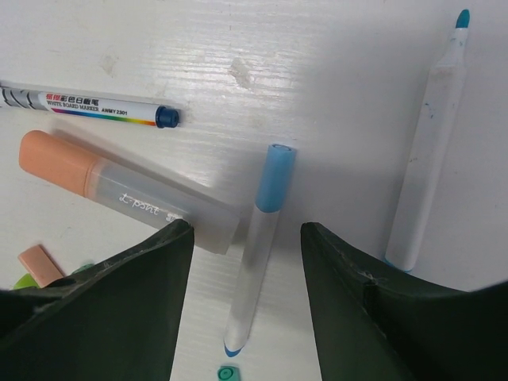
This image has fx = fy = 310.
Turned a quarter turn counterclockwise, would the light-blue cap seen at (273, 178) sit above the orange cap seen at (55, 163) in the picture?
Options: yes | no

yes

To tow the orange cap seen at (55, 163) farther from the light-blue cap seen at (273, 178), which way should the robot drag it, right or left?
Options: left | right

left

